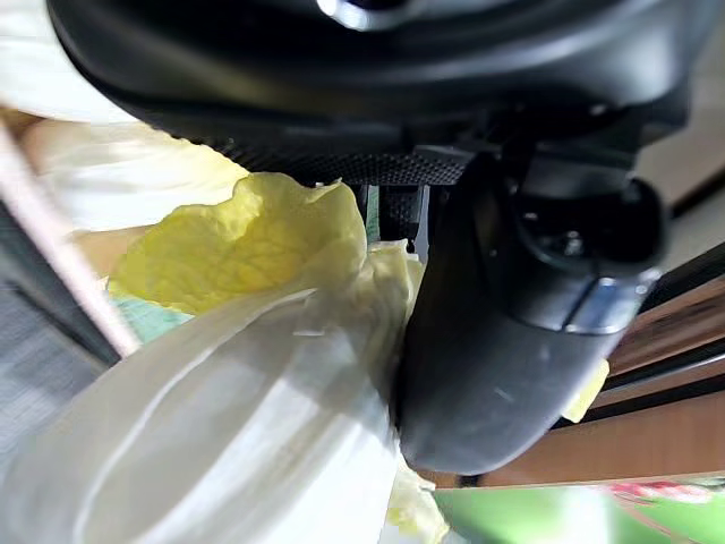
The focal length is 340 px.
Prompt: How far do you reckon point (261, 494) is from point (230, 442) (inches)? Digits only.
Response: 0.4

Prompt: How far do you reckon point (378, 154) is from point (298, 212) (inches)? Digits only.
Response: 1.2

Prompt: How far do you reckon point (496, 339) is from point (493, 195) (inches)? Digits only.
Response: 0.8

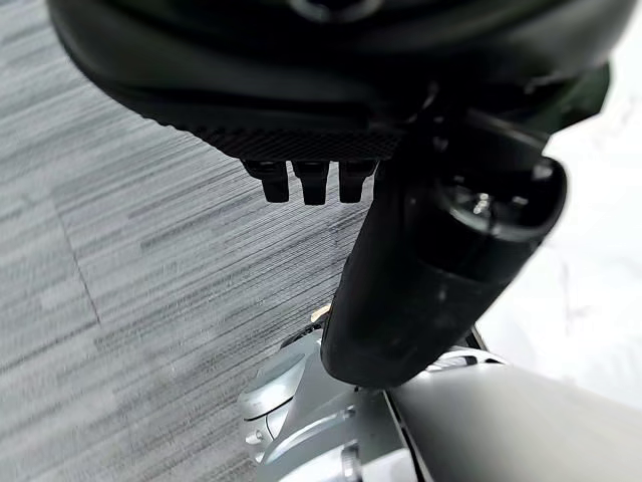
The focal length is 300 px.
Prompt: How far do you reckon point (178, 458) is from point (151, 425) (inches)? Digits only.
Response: 3.1

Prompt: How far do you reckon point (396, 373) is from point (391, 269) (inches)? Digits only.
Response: 1.2

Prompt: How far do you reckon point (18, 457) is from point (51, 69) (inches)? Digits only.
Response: 34.4

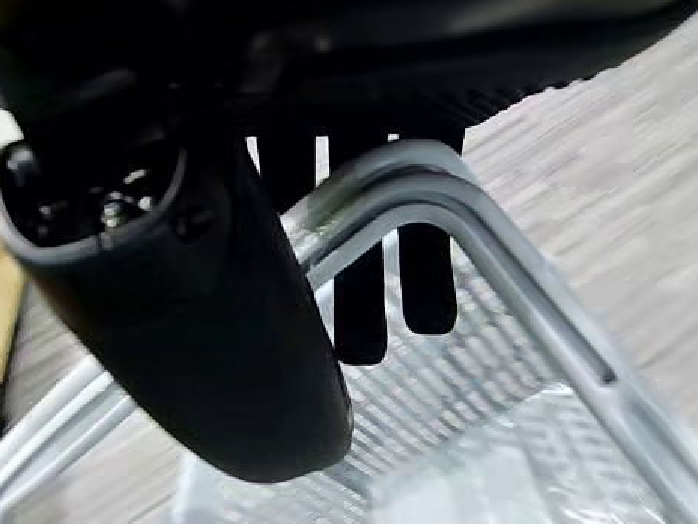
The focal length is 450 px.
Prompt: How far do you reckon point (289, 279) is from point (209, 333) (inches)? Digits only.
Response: 0.6

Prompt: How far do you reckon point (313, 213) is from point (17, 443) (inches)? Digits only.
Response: 6.5

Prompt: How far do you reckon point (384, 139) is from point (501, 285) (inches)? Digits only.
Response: 1.7

